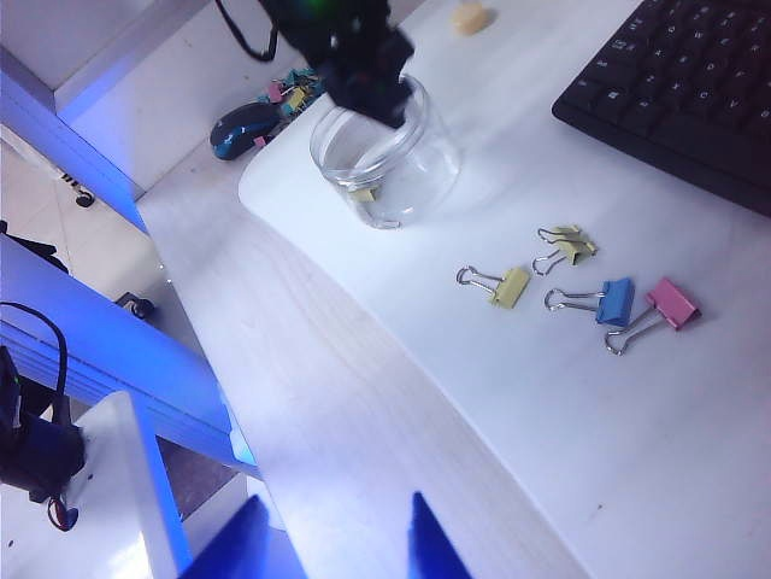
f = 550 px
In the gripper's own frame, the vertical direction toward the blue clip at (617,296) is down.
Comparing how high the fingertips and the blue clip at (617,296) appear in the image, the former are lower.
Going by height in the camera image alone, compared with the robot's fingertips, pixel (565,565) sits lower.
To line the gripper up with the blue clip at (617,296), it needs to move 13 cm to the right.
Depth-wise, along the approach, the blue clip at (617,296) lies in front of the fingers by 20 cm.
